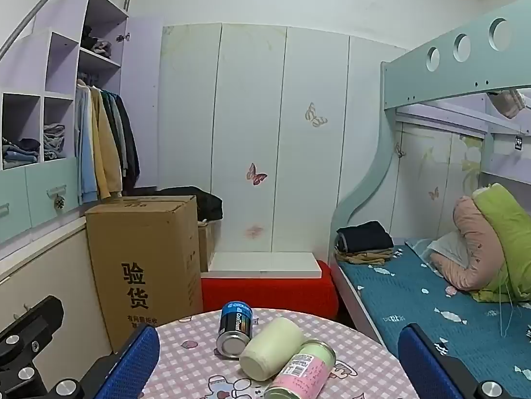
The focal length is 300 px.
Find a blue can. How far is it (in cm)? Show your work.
Pixel: (234, 328)
Edge pixels: (219, 327), (252, 333)
Apparent size = sqrt((252 - 219)^2 + (333 - 327)^2) = 34 px
True size: about 6.1 cm
Distance = focal length * true size / apparent size = 300 * 6.1 / 34 = 53.8 cm
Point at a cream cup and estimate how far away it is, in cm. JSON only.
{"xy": [272, 348], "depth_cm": 46.5}
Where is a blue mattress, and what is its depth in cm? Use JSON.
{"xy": [470, 315], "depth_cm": 113.0}
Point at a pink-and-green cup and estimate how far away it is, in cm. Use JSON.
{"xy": [299, 381], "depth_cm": 39.0}
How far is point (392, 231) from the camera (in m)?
1.936
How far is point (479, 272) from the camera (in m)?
1.239
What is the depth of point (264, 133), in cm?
170.4
